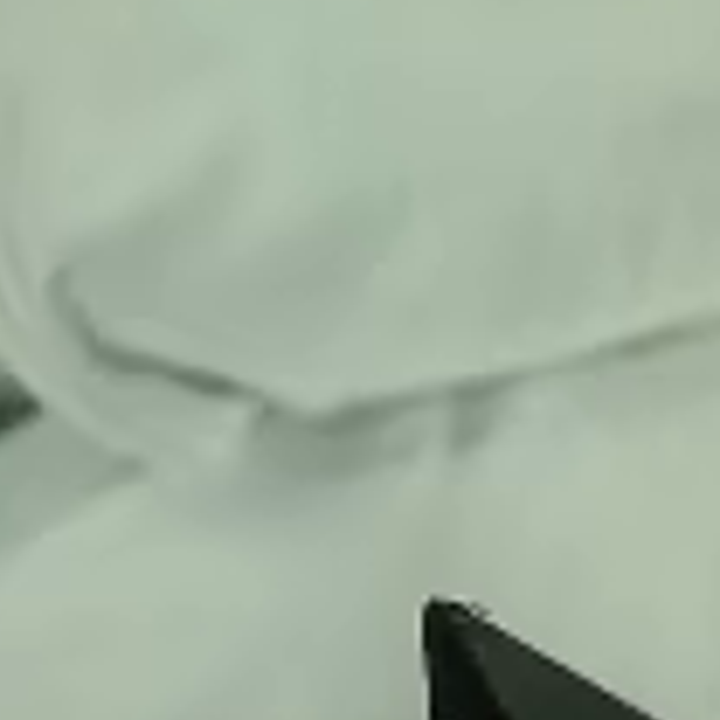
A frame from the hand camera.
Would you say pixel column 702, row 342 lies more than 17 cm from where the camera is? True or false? true
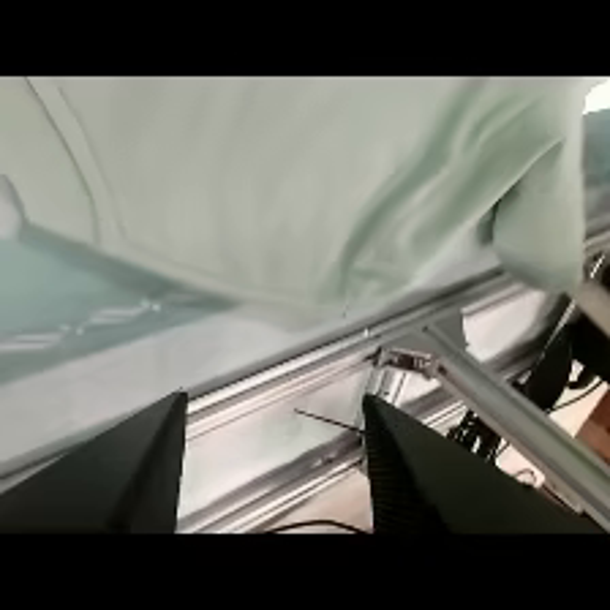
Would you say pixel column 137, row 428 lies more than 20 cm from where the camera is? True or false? false
